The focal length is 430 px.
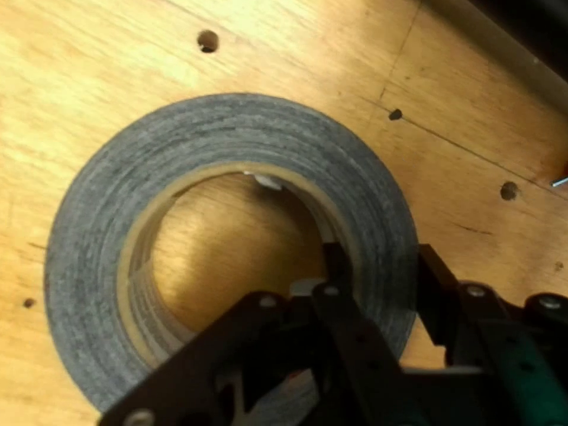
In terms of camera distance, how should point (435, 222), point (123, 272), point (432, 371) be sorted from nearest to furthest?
point (432, 371) → point (123, 272) → point (435, 222)

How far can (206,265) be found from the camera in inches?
7.67

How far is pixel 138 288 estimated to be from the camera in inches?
6.40

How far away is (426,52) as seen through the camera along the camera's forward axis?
0.201m

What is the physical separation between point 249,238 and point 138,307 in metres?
0.059

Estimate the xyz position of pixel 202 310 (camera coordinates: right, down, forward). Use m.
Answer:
(-0.036, 0.044, 0.196)

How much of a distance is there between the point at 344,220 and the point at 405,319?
0.046 meters

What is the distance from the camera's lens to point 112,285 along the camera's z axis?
141 mm

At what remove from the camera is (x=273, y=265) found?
0.198 metres

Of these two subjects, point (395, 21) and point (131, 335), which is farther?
point (395, 21)

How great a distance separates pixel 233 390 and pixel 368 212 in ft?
0.260

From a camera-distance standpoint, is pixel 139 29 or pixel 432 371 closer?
pixel 432 371

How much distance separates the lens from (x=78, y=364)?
0.466 feet

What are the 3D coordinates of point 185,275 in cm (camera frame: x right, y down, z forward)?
(-4.4, 2.8, 19.4)

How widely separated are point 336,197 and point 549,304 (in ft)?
0.233

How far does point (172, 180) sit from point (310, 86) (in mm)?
87

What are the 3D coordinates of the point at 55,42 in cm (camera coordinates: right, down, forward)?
(-9.3, -6.9, 18.1)

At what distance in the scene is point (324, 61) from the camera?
19.5 centimetres

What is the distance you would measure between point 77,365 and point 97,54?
4.82 inches

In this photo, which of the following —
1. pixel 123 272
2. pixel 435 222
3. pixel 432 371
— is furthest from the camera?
pixel 435 222

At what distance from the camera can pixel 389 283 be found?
158 mm

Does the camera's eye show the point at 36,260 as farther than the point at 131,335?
Yes

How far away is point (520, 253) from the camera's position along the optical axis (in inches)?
8.46
